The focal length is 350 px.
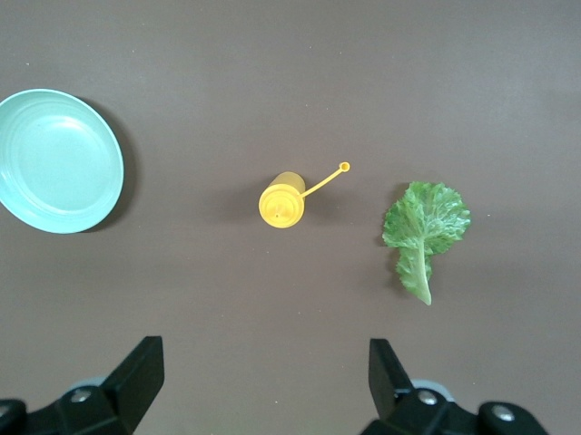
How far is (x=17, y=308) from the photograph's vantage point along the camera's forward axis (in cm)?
56.6

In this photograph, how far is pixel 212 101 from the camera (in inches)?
18.90

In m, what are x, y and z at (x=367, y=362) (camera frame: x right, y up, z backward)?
(0.120, -0.233, -0.566)

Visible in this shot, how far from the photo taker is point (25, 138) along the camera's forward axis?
493 millimetres

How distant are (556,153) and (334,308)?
1.252 feet

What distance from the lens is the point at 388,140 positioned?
1.585ft

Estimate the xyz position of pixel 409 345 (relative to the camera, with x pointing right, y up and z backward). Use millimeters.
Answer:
(186, -202, -556)

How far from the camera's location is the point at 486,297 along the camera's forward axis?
0.531 meters

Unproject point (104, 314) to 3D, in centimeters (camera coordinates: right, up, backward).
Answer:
(-30.4, -15.5, -56.3)

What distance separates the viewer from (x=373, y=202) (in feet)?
1.652

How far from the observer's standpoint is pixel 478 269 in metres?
0.520

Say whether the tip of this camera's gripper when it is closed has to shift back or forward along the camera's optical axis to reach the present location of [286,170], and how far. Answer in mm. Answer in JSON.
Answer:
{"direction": "forward", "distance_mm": 334}

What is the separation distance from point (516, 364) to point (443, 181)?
1.070 ft

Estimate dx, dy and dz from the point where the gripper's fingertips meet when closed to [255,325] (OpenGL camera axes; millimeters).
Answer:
(-49, -110, -394)

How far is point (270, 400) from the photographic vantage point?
1.938ft

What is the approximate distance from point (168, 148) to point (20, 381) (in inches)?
19.24

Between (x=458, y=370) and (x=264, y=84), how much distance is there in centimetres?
53.2

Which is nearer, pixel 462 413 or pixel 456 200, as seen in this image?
pixel 462 413

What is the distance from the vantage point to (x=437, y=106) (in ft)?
1.544

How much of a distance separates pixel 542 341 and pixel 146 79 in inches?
27.82

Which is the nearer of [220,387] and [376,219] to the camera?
[376,219]

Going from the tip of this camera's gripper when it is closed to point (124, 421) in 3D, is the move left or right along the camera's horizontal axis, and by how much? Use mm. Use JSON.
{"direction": "left", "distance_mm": 44}

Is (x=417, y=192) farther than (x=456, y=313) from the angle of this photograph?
No

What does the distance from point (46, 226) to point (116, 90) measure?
0.734 feet

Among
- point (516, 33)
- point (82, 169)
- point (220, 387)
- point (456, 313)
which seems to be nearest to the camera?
point (516, 33)

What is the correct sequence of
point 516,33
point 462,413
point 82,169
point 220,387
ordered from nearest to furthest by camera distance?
point 462,413
point 516,33
point 82,169
point 220,387

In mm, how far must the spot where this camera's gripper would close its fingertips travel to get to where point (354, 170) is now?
368
